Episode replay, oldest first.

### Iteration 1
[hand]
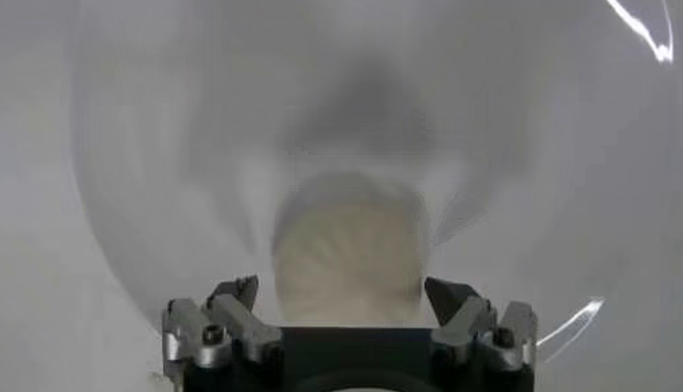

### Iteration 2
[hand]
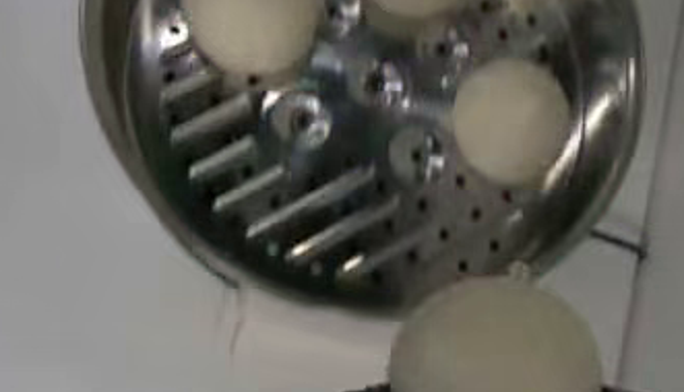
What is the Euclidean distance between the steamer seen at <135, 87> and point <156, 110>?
approx. 0.6 in
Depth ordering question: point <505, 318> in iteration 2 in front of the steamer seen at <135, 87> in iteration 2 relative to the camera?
yes
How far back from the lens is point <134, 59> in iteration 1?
approx. 8.6 in
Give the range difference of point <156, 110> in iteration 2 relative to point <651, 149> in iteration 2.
approx. -7.4 in
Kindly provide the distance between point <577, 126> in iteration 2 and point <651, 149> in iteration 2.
approx. 8.8 in
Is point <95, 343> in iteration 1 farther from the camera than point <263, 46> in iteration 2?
no
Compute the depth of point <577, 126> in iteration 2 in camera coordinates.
approx. 16.5 in
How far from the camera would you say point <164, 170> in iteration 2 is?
approx. 15.8 in
